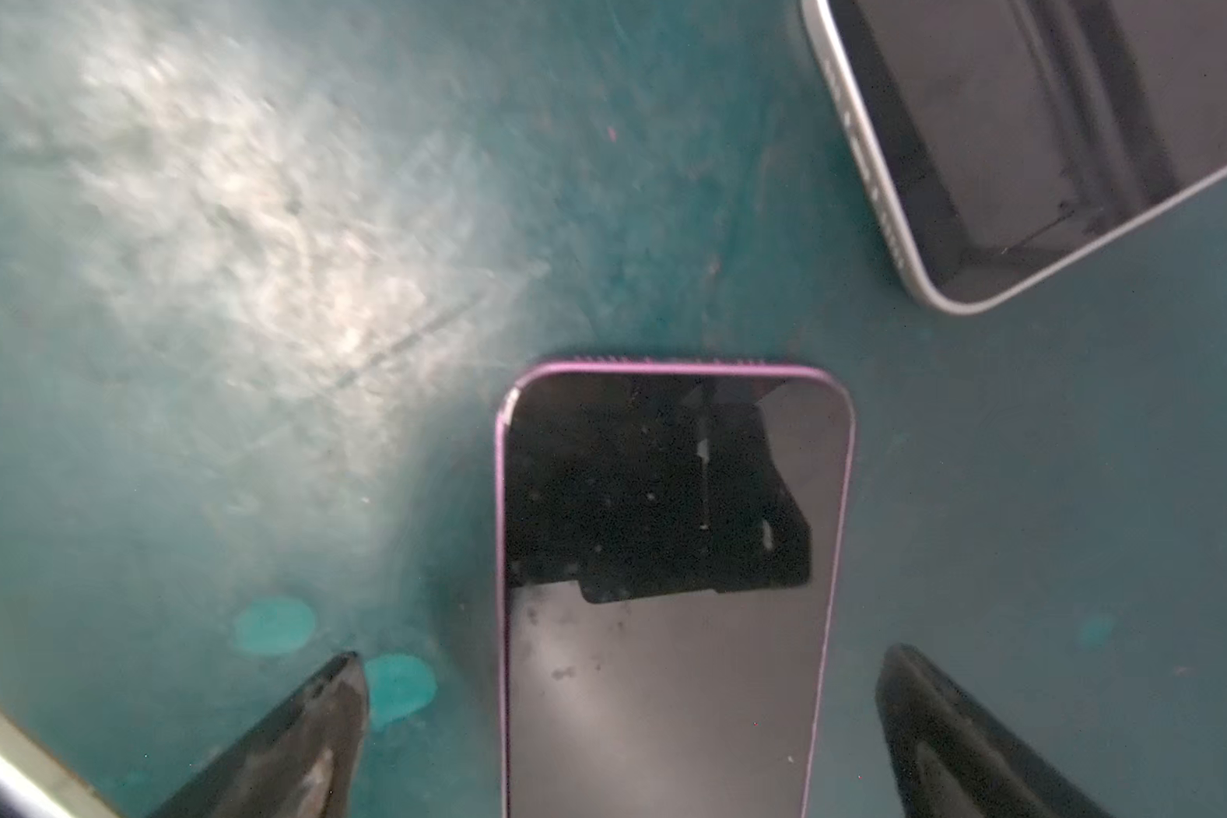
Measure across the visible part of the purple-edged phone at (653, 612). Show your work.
Physical span ~ 7.8 cm
Edges: (499, 612), (829, 612)
Span in the image = 829 - 499 = 330 px
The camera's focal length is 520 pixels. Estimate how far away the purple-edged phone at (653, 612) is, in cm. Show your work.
Depth = focal length * physical span / span in the image = 520 * 7.8 / 330 = 12.3 cm
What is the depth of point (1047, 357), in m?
0.118
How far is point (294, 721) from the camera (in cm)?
8.0
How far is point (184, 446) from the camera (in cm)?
10.6
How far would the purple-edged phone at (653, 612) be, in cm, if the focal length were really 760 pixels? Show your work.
Depth = focal length * physical span / span in the image = 760 * 7.8 / 330 = 18.0 cm
